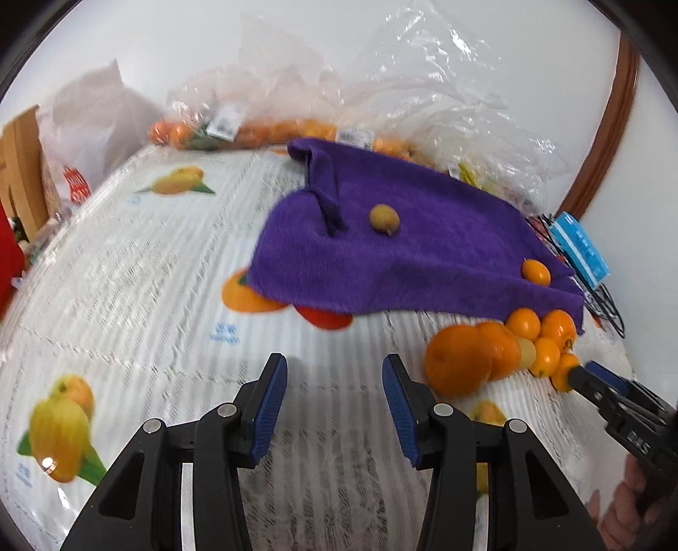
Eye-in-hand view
Q: How far away does the surface at (162, 394) sit from the point where this was shot?
A: 0.098 m.
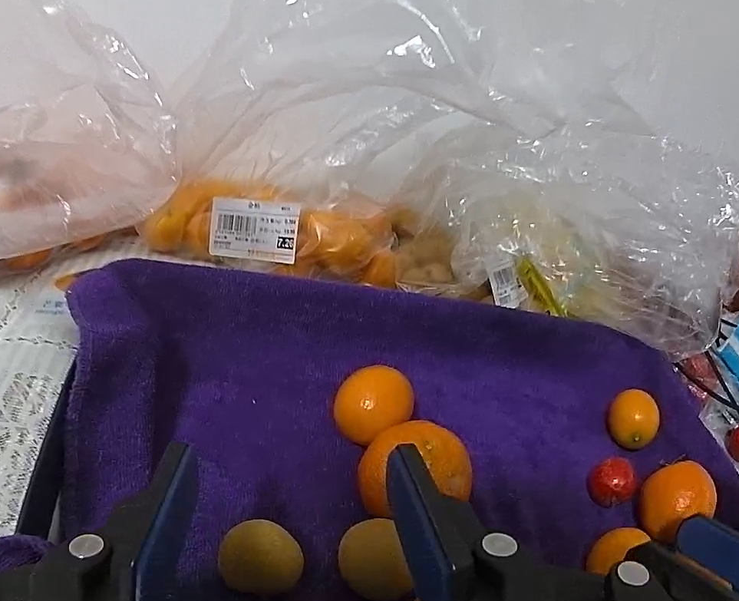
Q: How far away does the surface at (300, 236) sit from the point where this was shot?
A: 0.279 m.
